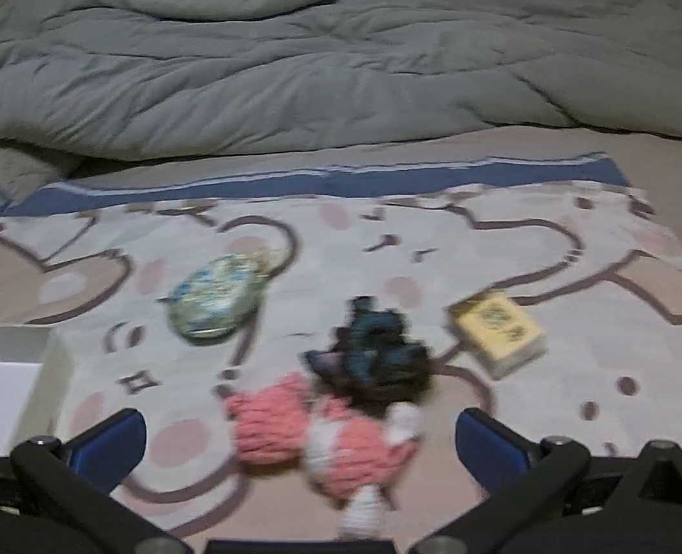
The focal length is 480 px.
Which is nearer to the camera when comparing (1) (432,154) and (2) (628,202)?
(2) (628,202)

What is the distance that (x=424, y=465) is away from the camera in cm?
30.1

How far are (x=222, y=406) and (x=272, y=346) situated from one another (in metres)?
0.067

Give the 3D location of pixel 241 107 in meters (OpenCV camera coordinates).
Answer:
(-0.142, -0.250, 0.665)

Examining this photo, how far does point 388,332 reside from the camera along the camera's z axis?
33.6 centimetres

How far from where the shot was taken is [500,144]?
65.8cm

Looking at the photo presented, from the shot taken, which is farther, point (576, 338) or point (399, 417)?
point (576, 338)

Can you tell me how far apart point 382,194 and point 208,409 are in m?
0.324

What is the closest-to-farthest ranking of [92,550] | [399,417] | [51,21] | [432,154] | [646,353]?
[92,550]
[399,417]
[646,353]
[432,154]
[51,21]

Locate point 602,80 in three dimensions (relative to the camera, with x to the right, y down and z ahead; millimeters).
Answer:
(431, -321, 656)

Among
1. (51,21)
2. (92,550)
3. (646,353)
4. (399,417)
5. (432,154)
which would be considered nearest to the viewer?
(92,550)

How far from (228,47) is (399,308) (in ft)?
1.931

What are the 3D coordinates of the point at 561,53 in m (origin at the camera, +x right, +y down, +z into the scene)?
(0.367, -0.368, 0.672)

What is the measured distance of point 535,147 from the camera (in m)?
0.646

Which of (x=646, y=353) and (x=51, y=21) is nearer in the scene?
(x=646, y=353)

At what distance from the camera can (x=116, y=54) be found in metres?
0.701

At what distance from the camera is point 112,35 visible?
72.5 cm

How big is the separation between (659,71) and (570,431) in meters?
0.729

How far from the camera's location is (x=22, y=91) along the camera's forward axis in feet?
1.918

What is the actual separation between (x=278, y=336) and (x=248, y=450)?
0.128m

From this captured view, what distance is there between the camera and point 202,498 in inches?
11.26

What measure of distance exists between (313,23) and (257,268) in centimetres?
62.2

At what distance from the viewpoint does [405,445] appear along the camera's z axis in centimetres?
29.3
